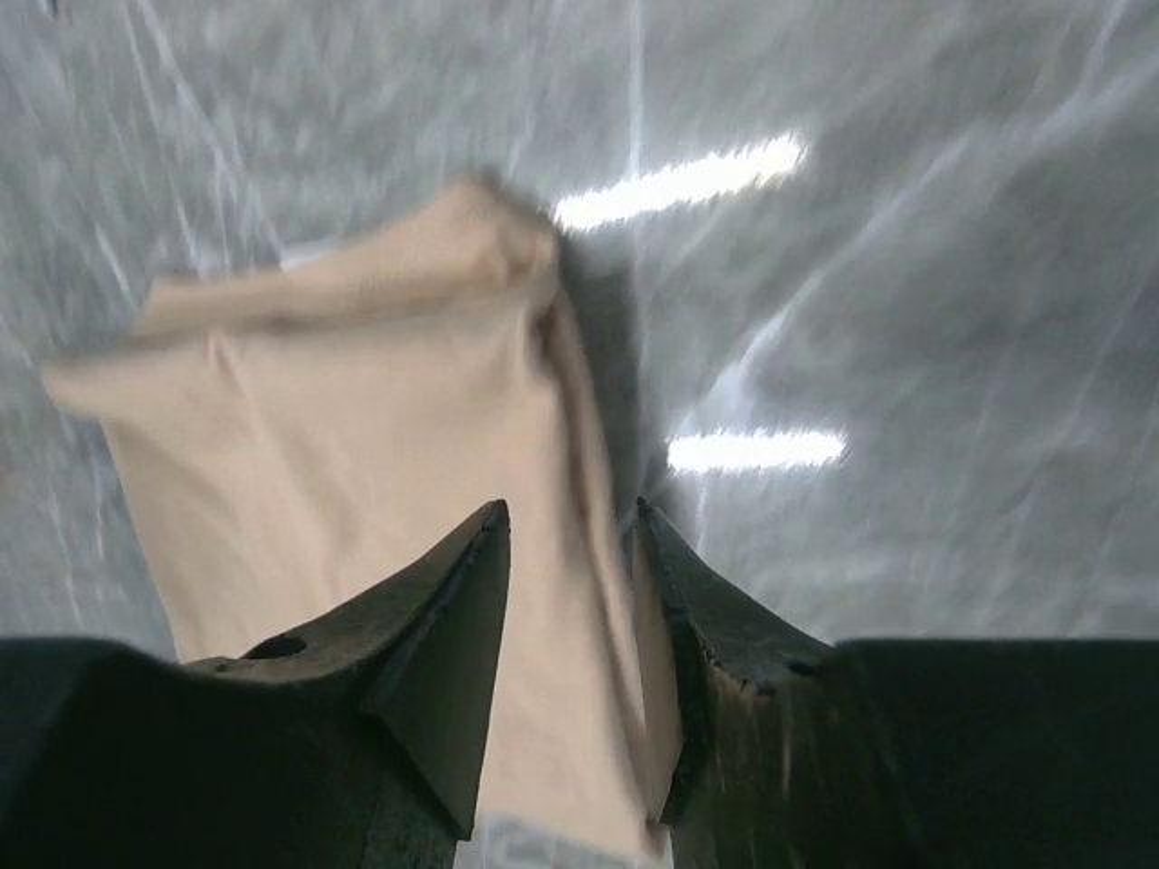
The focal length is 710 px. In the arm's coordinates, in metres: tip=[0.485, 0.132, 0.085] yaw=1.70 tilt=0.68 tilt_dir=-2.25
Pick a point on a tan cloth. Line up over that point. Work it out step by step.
Tan cloth: pixel (316, 417)
Where the gripper would land: (692, 415)
Offset right in the picture ≈ -0.121 m
Offset up in the picture ≈ -0.013 m
Picture right, in the arm's axes = (cos(yaw), sin(yaw)) = (cos(1.70), sin(1.70)) = (-0.129, 0.992)
Picture up, in the arm's axes = (-sin(yaw), cos(yaw)) = (-0.992, -0.129)
Move = offset right × picture right + offset up × picture up = -0.121 × (-0.129, 0.992) + (-0.013) × (-0.992, -0.129) = (0.029, -0.118) m
Target = tip + move = (0.485, 0.132) + (0.029, -0.118) = (0.514, 0.014) m
Distance to move = √(0.029² + (-0.118)²) = 0.122 m
Lined up to begin with (within 0.02 m)? 0.122 ≥ 0.02, so no
